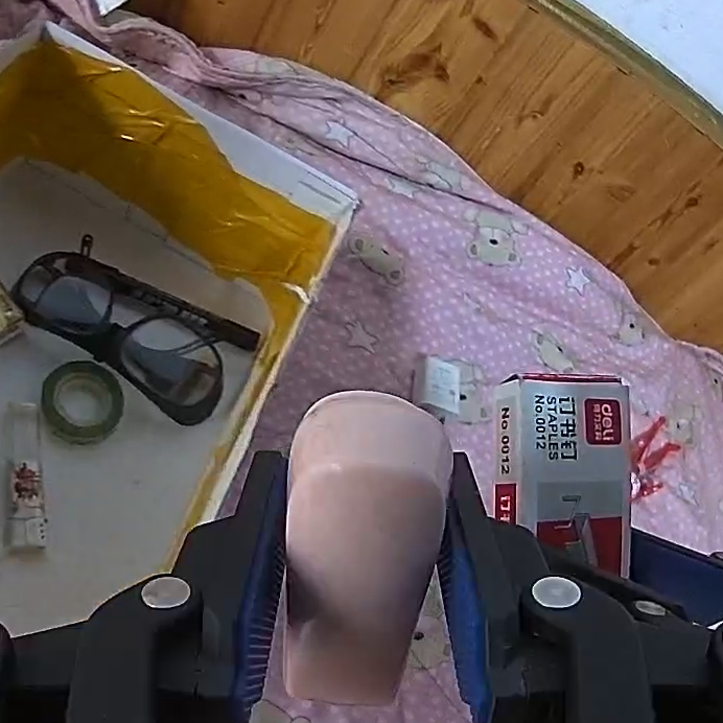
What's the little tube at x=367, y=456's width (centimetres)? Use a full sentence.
The span of the little tube at x=367, y=456 from edge to edge is 2.3 cm.
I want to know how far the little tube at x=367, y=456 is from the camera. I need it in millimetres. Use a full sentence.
Measured from the camera, the little tube at x=367, y=456 is 88 mm away.
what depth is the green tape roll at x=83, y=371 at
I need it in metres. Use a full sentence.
In this image, the depth of the green tape roll at x=83, y=371 is roughly 0.350 m.
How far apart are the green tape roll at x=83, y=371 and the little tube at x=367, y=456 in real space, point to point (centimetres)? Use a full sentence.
The distance from the green tape roll at x=83, y=371 to the little tube at x=367, y=456 is 30.8 cm.
